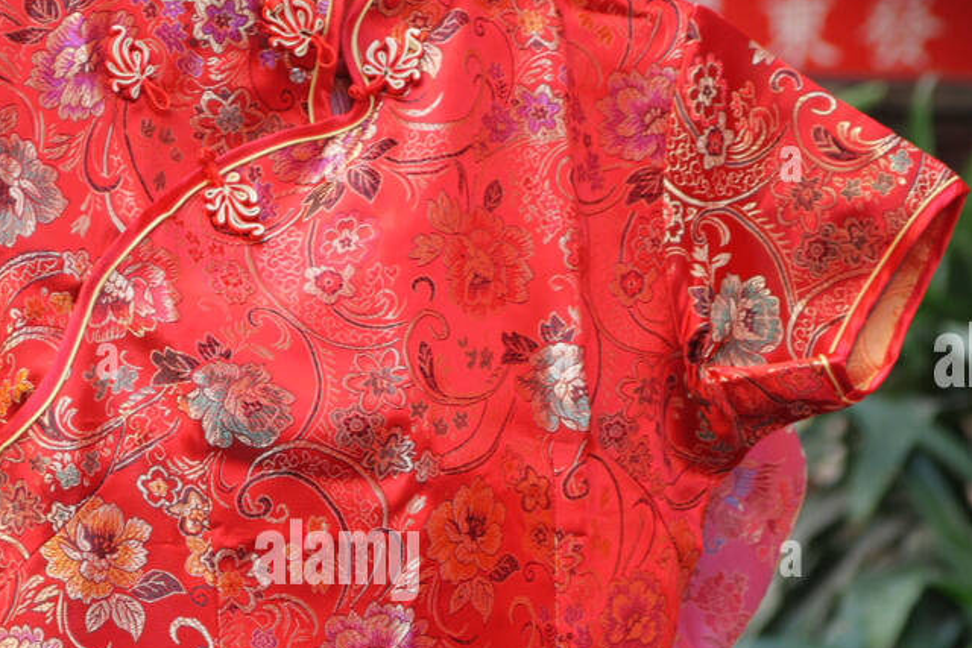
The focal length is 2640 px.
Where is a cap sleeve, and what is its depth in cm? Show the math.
Position in the image: (787, 240)
Opposite edges: (766, 50), (804, 416)
Span in the image = √((804 - 766)² + (416 - 50)²) = 368 px
Actual span ≈ 15.7 cm
Depth = focal length × actual span / span in the image = 2640 × 15.7 / 368 = 112.6 cm
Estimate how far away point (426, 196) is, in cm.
107.5
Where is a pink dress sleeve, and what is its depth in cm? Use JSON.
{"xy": [738, 554], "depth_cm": 123.0}
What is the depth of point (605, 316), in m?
1.117
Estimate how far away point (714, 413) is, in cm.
112.6
